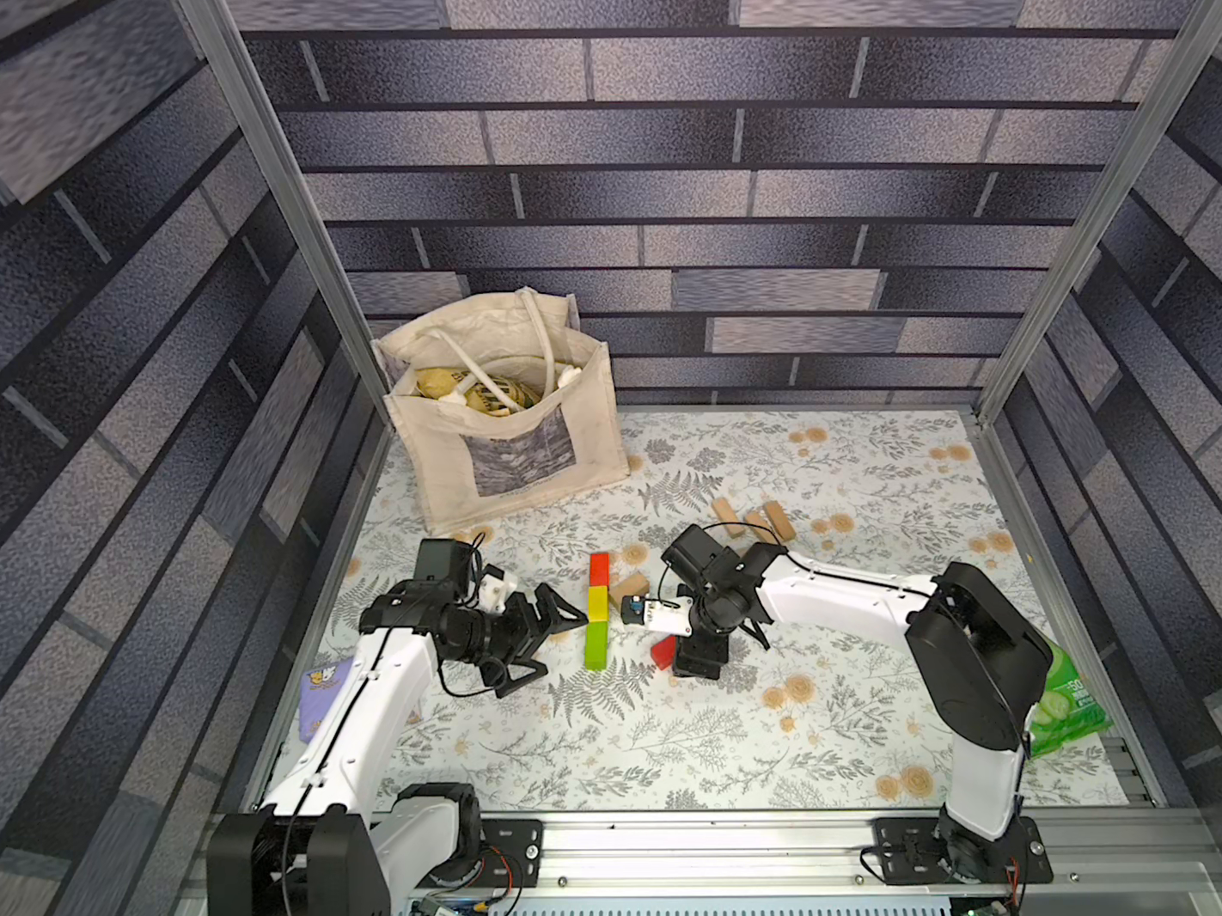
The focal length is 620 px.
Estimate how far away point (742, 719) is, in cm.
86.2
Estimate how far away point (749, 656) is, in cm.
91.9
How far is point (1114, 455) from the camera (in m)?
0.93
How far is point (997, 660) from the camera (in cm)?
51.7
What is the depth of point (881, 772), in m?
0.82
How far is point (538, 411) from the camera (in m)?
0.85
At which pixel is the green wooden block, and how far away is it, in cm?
(596, 636), 92.2 cm
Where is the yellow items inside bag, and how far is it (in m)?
(430, 383), 0.924 m
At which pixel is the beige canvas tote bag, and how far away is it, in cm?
(497, 401), 91.5 cm
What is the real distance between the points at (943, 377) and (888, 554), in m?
0.42
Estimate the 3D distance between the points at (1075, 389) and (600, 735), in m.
0.92
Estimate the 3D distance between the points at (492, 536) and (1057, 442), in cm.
97.2
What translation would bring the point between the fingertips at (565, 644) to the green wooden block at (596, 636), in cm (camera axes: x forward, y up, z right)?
11.4, -2.0, 2.9
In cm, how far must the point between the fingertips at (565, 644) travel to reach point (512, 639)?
10.3
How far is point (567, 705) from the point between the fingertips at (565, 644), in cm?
12.3
